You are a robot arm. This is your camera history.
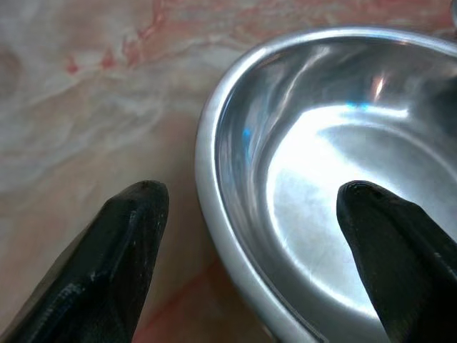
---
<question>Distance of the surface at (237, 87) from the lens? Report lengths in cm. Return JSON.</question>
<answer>{"estimate_cm": 12.7}</answer>
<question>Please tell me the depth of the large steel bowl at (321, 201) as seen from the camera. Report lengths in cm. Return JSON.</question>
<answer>{"estimate_cm": 14.8}</answer>
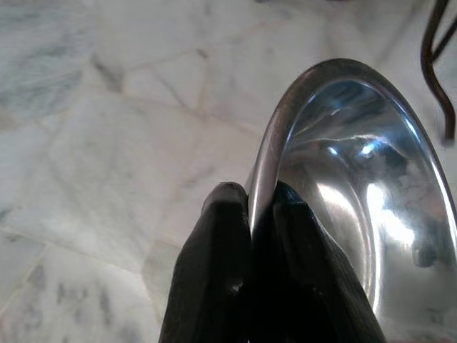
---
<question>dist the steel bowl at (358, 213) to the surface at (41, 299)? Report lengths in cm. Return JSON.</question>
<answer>{"estimate_cm": 74.2}</answer>
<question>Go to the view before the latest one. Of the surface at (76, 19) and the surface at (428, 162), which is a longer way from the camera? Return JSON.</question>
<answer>{"estimate": "surface at (76, 19)"}</answer>
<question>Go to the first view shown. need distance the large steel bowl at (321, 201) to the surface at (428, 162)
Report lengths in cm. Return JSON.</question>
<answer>{"estimate_cm": 7.1}</answer>
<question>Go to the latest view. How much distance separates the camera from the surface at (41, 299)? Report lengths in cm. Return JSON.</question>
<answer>{"estimate_cm": 65.4}</answer>
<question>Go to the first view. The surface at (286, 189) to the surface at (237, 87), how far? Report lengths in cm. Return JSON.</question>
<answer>{"estimate_cm": 5.6}</answer>
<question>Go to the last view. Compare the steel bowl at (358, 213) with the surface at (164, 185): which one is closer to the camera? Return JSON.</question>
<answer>{"estimate": "steel bowl at (358, 213)"}</answer>
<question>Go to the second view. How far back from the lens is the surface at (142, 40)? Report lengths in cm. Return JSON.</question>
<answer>{"estimate_cm": 82.3}</answer>
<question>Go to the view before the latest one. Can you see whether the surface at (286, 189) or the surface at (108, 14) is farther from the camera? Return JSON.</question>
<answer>{"estimate": "surface at (108, 14)"}</answer>
